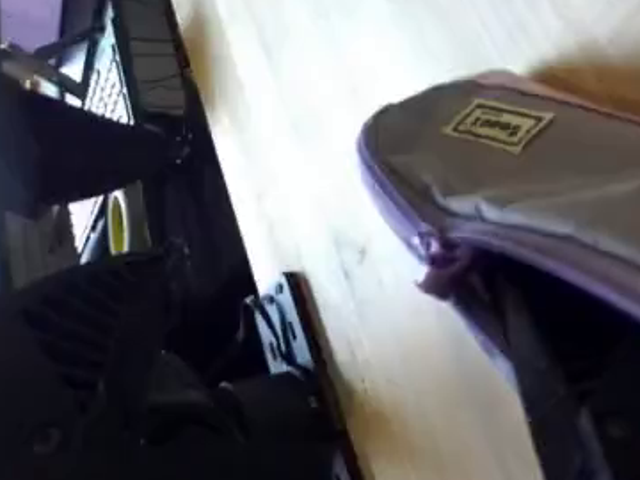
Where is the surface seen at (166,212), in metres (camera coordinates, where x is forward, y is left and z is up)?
(0.708, 0.167, 0.030)

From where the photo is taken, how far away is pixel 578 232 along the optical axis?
0.19 meters

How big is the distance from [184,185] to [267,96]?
21.0cm

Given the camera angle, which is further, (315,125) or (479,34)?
(315,125)

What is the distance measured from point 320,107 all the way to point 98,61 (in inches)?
17.73

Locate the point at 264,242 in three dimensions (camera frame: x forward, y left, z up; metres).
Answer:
(0.542, 0.047, -0.002)

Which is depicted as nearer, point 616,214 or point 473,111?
point 616,214

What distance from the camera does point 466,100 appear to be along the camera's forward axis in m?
0.26

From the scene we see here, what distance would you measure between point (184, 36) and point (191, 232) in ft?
0.68

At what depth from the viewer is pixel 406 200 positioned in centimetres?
21.3

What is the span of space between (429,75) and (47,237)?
1.50 meters

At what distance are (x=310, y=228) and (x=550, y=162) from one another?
0.886ft

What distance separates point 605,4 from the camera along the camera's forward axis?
25.3 cm

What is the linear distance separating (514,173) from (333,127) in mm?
235

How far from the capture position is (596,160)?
0.22 metres

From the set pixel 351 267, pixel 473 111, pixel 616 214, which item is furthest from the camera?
pixel 351 267

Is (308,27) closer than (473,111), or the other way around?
(473,111)

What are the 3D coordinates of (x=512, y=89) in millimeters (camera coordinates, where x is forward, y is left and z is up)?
(255, -77, 60)

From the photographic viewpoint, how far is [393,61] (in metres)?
0.38

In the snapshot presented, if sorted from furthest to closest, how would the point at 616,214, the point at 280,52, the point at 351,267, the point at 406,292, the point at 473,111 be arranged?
the point at 280,52
the point at 351,267
the point at 406,292
the point at 473,111
the point at 616,214

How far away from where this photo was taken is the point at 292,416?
44.6 cm

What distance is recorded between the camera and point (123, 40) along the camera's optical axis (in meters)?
0.69

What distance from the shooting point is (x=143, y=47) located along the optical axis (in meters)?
0.70
